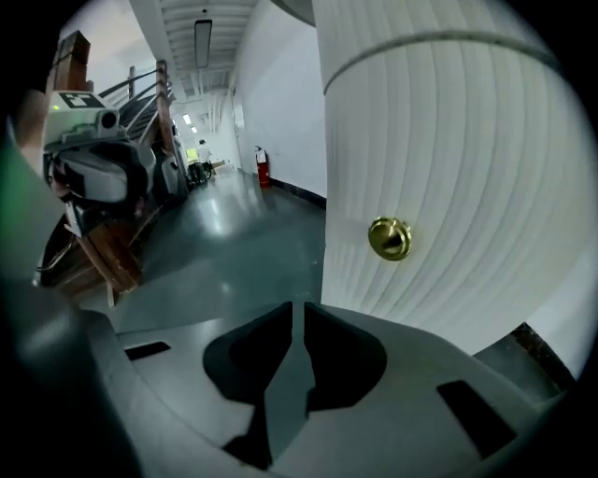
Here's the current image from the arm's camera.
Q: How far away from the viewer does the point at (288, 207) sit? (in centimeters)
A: About 109.0 cm.
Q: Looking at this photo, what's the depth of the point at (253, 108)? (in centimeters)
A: Its depth is about 146.3 cm.
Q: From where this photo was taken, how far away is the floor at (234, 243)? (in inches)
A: Depth: 28.9 in.
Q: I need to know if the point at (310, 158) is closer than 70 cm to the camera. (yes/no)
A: no
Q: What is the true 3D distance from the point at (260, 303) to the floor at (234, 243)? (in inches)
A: Somewhere around 16.8 in.
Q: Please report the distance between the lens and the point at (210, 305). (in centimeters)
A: Approximately 41.8 cm.
